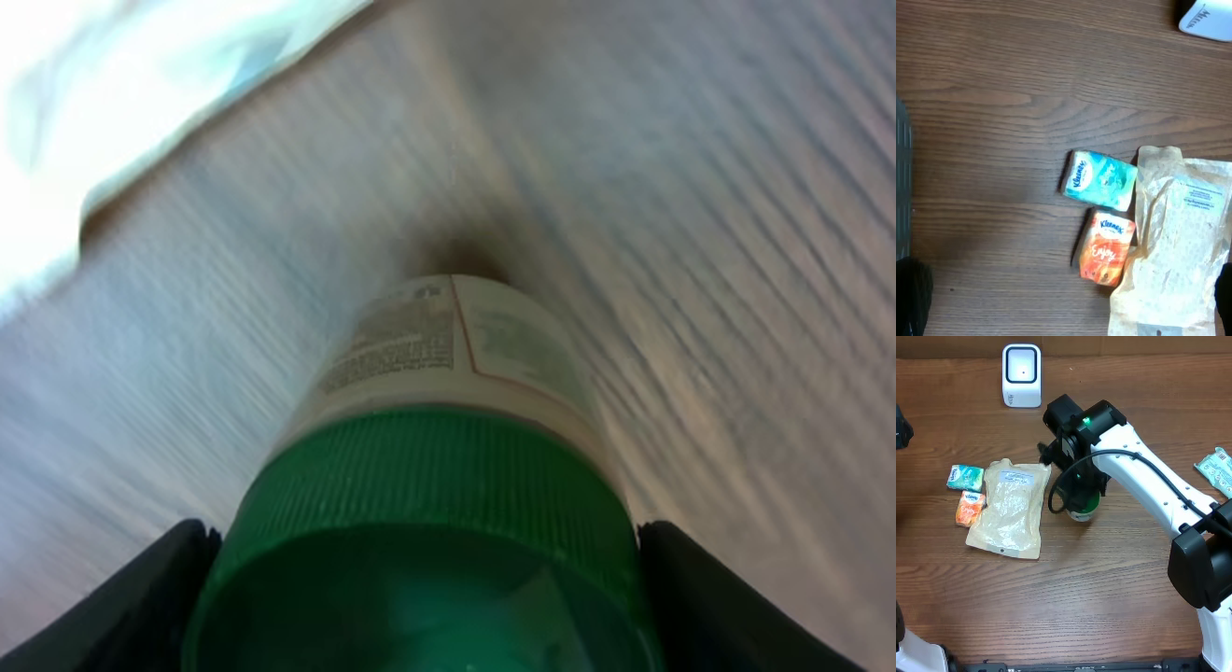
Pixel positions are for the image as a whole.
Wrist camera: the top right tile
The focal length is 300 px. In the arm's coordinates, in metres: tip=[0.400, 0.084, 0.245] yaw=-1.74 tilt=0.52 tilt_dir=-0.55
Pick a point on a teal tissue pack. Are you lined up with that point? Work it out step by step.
Teal tissue pack: at (1099, 179)
Where the gripper would land: (1024, 203)
Error right in the picture ≈ 0.078 m
Error up in the picture ≈ 0.028 m
Picture right, in the arm's axes = (cos(yaw), sin(yaw)) = (cos(-1.74), sin(-1.74)) = (-0.168, -0.986)
Picture up, in the arm's axes = (-sin(yaw), cos(yaw)) = (0.986, -0.168)
Move = error right * picture right + error up * picture up = 0.078 * (-0.168, -0.986) + 0.028 * (0.986, -0.168) = (0.015, -0.082) m
Target = tip + move = (0.400, 0.084) + (0.015, -0.082) = (0.415, 0.002) m
Distance to move = sqrt(0.015^2 + (-0.082)^2) = 0.083 m
Lined up (within 0.02 m)? 0.083 >= 0.02, so no
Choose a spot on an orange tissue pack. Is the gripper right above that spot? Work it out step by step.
Orange tissue pack: at (1104, 247)
Where the gripper would land: (1024, 203)
Error right in the picture ≈ 0.086 m
Error up in the picture ≈ -0.047 m
Picture right, in the arm's axes = (cos(yaw), sin(yaw)) = (cos(-1.74), sin(-1.74)) = (-0.168, -0.986)
Picture up, in the arm's axes = (-sin(yaw), cos(yaw)) = (0.986, -0.168)
Move = error right * picture right + error up * picture up = 0.086 * (-0.168, -0.986) + (-0.047) * (0.986, -0.168) = (-0.061, -0.077) m
Target = tip + move = (0.400, 0.084) + (-0.061, -0.077) = (0.339, 0.007) m
Distance to move = sqrt((-0.061)^2 + (-0.077)^2) = 0.098 m
Lined up (within 0.02 m)? 0.098 >= 0.02, so no
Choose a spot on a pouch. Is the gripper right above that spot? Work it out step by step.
Pouch: at (1180, 243)
Where the gripper would land: (1024, 203)
Error right in the picture ≈ 0.172 m
Error up in the picture ≈ -0.044 m
Picture right, in the arm's axes = (cos(yaw), sin(yaw)) = (cos(-1.74), sin(-1.74)) = (-0.168, -0.986)
Picture up, in the arm's axes = (-sin(yaw), cos(yaw)) = (0.986, -0.168)
Move = error right * picture right + error up * picture up = 0.172 * (-0.168, -0.986) + (-0.044) * (0.986, -0.168) = (-0.072, -0.162) m
Target = tip + move = (0.400, 0.084) + (-0.072, -0.162) = (0.328, -0.078) m
Distance to move = sqrt((-0.072)^2 + (-0.162)^2) = 0.177 m
Lined up (within 0.02 m)? 0.177 >= 0.02, so no
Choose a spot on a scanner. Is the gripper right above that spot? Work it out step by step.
Scanner: at (1223, 14)
Where the gripper would land: (1024, 203)
Error right in the picture ≈ 0.212 m
Error up in the picture ≈ 0.214 m
Picture right, in the arm's axes = (cos(yaw), sin(yaw)) = (cos(-1.74), sin(-1.74)) = (-0.168, -0.986)
Picture up, in the arm's axes = (-sin(yaw), cos(yaw)) = (0.986, -0.168)
Move = error right * picture right + error up * picture up = 0.212 * (-0.168, -0.986) + 0.214 * (0.986, -0.168) = (0.175, -0.245) m
Target = tip + move = (0.400, 0.084) + (0.175, -0.245) = (0.575, -0.161) m
Distance to move = sqrt(0.175^2 + (-0.245)^2) = 0.301 m
Lined up (within 0.02 m)? 0.301 >= 0.02, so no
